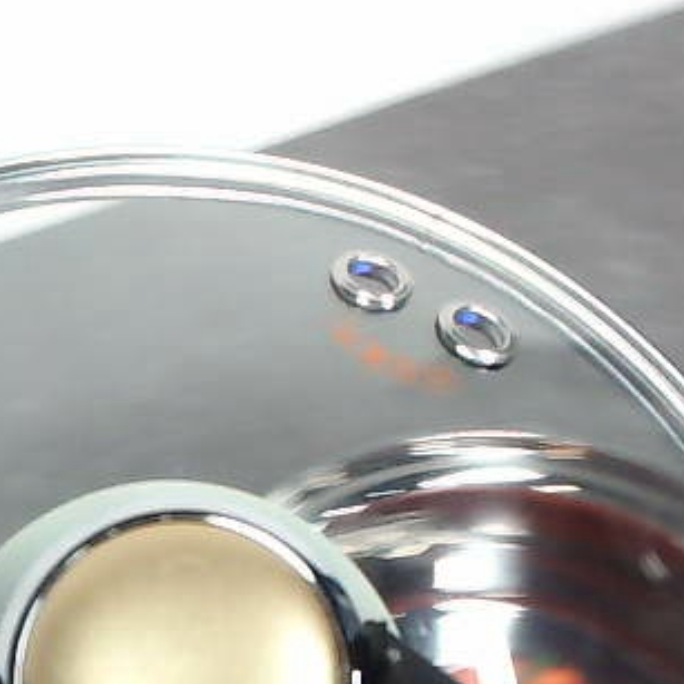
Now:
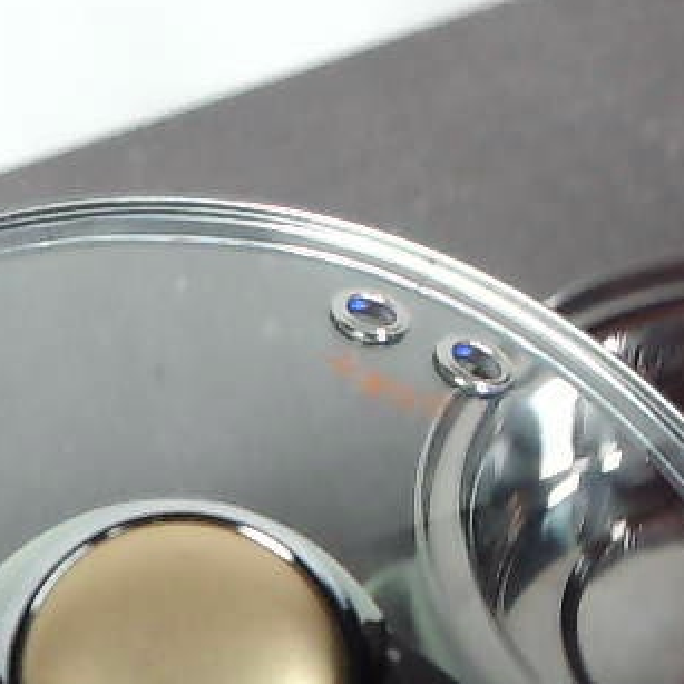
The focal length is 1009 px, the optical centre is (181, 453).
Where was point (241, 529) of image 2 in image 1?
moved
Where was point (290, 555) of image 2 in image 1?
moved
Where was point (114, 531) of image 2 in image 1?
moved
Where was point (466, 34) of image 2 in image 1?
hidden
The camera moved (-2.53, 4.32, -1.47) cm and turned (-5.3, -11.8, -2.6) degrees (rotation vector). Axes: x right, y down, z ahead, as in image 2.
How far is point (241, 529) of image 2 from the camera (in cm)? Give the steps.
Same point in image 1: it moved, so can't triangulate
Depth ≈ 12.0 cm
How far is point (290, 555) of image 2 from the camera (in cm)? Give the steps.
Same point in image 1: it moved, so can't triangulate
Depth ≈ 11.8 cm
